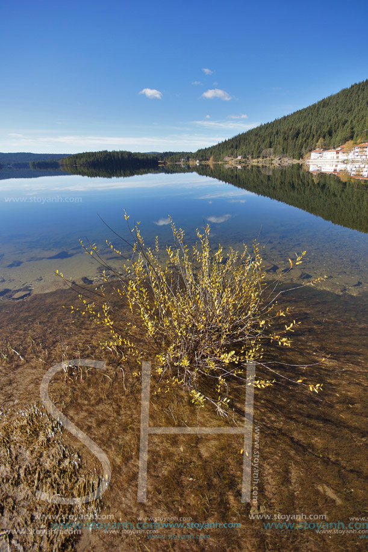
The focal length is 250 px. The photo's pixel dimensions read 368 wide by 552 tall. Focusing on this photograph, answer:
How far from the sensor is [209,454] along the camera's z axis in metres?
3.35

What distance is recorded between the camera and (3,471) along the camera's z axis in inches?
123

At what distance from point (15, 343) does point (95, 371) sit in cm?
278

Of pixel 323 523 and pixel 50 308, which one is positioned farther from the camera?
pixel 50 308

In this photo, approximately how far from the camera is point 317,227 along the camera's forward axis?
19.4m

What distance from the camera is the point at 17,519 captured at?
2.71 metres

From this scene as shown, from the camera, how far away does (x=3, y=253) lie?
15695 millimetres

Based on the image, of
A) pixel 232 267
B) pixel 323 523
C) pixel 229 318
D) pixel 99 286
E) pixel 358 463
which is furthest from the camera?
pixel 99 286

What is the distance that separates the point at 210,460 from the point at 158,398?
130 centimetres

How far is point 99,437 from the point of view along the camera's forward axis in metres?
3.53

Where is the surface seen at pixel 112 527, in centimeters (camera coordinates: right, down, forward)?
(-77, 271, 266)

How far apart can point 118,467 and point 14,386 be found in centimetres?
276

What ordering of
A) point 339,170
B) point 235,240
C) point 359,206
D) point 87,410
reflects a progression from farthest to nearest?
point 339,170 → point 359,206 → point 235,240 → point 87,410

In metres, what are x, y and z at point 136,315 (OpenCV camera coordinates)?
(-1.35, 1.11, 6.96)

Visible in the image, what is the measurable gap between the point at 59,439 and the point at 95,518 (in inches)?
45.0

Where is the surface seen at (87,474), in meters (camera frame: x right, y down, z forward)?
(-1.20, 2.46, 3.06)

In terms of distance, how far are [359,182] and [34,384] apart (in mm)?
48360

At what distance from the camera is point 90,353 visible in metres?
5.56

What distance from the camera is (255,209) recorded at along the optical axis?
2623cm

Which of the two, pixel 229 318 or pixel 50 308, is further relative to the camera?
pixel 50 308

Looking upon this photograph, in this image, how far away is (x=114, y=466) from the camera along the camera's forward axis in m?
3.17

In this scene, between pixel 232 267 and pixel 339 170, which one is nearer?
pixel 232 267

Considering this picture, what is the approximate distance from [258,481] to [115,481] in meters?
1.75
